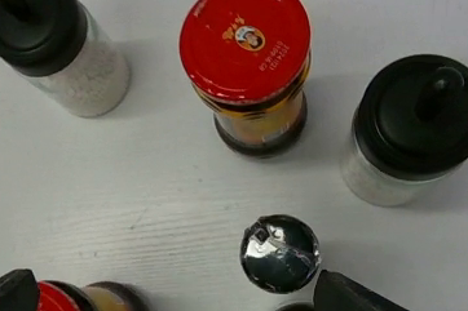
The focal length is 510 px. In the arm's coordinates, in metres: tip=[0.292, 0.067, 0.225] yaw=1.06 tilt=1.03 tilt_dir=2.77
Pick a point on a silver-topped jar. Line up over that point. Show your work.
Silver-topped jar: pixel (281, 253)
Where the gripper would land: (249, 285)
Error right in the picture ~ 0.027 m
Error up in the picture ~ 0.015 m
Picture right, in the arm's axes = (cos(yaw), sin(yaw)) = (cos(1.06), sin(1.06)) = (0.489, 0.872)
Picture up, in the arm's axes = (-sin(yaw), cos(yaw)) = (-0.872, 0.489)
Move = error right * picture right + error up * picture up = 0.027 * (0.489, 0.872) + 0.015 * (-0.872, 0.489) = (0.000, 0.031) m
Goal = tip + move = (0.292, 0.067) + (0.000, 0.031) = (0.292, 0.098) m
Distance to move = sqrt(0.000**2 + 0.031**2) = 0.031 m
Lined up before the move (within 0.02 m)? 0.031 >= 0.02, so no
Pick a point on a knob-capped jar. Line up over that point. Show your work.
Knob-capped jar: pixel (43, 31)
Where the gripper would land: (249, 285)
Error right in the picture ~ -0.108 m
Error up in the picture ~ 0.152 m
Picture right, in the arm's axes = (cos(yaw), sin(yaw)) = (cos(1.06), sin(1.06)) = (0.489, 0.872)
Picture up, in the arm's axes = (-sin(yaw), cos(yaw)) = (-0.872, 0.489)
Move = error right * picture right + error up * picture up = -0.108 * (0.489, 0.872) + 0.152 * (-0.872, 0.489) = (-0.185, -0.020) m
Goal = tip + move = (0.292, 0.067) + (-0.185, -0.020) = (0.107, 0.047) m
Distance to move = sqrt((-0.185)**2 + (-0.020)**2) = 0.186 m
Lined up before the move (within 0.02 m)? 0.186 >= 0.02, so no
